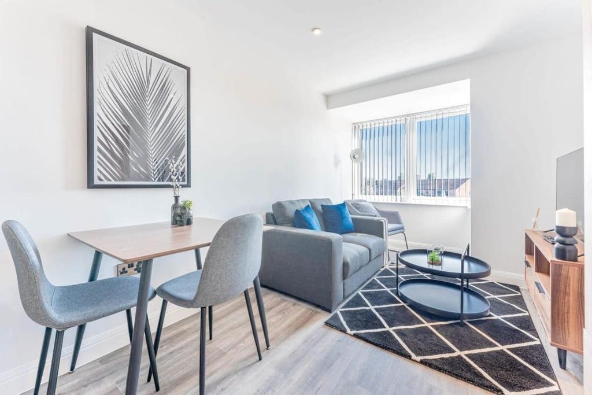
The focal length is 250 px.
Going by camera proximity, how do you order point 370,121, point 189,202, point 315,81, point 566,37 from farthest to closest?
1. point 370,121
2. point 315,81
3. point 566,37
4. point 189,202

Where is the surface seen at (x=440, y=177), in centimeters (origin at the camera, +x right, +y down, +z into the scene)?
(224, -31, 395)

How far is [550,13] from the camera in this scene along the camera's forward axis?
212 centimetres

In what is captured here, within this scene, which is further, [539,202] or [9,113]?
[539,202]

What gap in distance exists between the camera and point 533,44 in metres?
2.56

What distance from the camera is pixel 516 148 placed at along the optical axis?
2674 mm

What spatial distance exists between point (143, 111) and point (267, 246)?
1548 millimetres

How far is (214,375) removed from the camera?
1451 millimetres

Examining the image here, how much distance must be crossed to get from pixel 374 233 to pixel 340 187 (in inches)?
59.9

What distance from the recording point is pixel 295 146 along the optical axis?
344 cm

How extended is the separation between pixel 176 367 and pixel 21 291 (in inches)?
34.9

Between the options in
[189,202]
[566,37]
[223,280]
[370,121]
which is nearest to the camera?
[223,280]

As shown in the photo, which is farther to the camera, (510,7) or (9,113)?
(510,7)

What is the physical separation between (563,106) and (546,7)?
94 centimetres

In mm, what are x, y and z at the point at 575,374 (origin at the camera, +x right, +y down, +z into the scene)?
(1559, 987, 1414)

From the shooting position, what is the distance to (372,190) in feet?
15.3

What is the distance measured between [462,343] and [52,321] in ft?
7.35

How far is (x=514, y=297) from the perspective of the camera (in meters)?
2.35

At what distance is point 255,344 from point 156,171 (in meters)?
1.43

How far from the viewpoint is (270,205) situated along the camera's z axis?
3021mm

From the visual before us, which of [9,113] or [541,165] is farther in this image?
[541,165]

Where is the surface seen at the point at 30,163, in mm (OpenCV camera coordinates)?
(-1461, -184, 1395)

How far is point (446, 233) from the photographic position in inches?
149
